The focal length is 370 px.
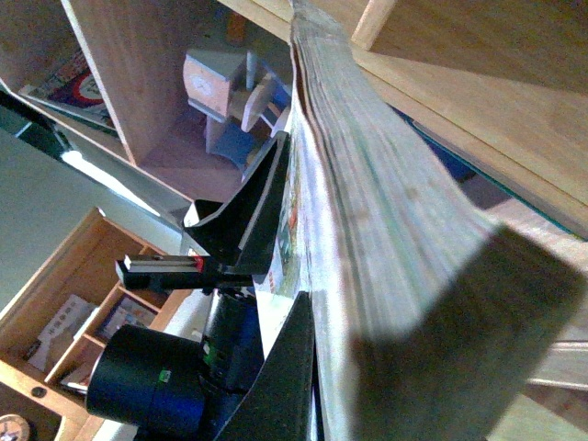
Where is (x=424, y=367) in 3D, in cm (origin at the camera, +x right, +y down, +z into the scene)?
(3.0, 3.3, 8.4)

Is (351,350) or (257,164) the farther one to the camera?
(257,164)

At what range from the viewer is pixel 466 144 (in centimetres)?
31.7

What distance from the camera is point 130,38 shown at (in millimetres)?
562

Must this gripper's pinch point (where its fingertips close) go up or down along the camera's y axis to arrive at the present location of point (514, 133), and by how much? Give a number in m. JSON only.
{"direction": "up", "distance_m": 0.099}

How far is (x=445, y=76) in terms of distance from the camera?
1.002ft

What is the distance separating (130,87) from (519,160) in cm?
61.3

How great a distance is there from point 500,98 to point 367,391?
32.5 centimetres

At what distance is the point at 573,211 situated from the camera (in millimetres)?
325

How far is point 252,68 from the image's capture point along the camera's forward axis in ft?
1.70

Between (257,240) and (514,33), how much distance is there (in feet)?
1.10

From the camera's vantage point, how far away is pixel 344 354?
8.0cm

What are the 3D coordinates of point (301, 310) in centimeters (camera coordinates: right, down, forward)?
(0.2, 2.0, 8.6)

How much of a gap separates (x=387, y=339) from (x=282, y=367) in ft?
0.08

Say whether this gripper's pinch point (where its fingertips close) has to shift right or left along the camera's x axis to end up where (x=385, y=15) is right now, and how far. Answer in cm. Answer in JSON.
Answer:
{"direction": "right", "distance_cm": 5.8}

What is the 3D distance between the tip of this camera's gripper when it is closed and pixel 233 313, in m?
0.16

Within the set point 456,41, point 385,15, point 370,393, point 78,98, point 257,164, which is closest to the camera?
point 370,393

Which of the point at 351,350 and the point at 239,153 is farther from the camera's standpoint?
the point at 239,153

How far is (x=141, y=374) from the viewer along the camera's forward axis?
0.23 m

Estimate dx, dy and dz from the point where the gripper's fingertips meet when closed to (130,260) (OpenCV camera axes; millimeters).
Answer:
(-111, 0, 130)

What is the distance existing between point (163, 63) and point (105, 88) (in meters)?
0.14

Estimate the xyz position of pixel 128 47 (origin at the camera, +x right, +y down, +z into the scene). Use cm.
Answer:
(-26.0, -27.9, 56.9)

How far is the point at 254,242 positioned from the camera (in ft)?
0.63

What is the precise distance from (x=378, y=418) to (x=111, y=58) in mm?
641

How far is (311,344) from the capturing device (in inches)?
3.02

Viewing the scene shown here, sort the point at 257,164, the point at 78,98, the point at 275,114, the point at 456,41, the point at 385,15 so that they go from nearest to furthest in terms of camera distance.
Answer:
the point at 257,164 < the point at 385,15 < the point at 456,41 < the point at 275,114 < the point at 78,98

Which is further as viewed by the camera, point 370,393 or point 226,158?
point 226,158
